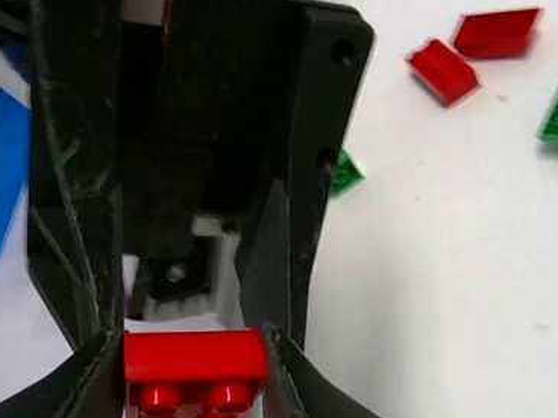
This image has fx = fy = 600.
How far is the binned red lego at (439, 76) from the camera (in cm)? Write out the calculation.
Real span ~ 3.6 cm
Edge pixels: (427, 88), (460, 56)
Apparent span = sqrt((460 - 427)**2 + (88 - 56)**2) = 46 px
Depth = focal length * real span / apparent span = 600 * 3.6 / 46 = 47.0 cm
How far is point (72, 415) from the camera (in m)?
0.090
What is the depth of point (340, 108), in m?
0.180
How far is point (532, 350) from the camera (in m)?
0.365
